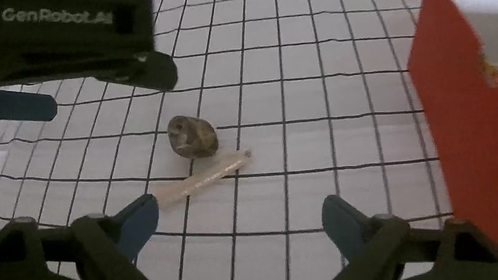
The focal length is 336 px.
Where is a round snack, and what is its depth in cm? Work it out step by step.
Pixel: (194, 136)
Opposite edges: (168, 138), (218, 138)
Span in the image = 218 - 168 = 50 px
Actual span: about 3.9 cm
Depth = focal length * actual span / span in the image = 336 * 3.9 / 50 = 26.2 cm
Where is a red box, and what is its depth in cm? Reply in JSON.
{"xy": [482, 104], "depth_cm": 15.9}
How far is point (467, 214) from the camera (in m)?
0.180
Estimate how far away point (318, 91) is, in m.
0.287
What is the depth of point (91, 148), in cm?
29.6
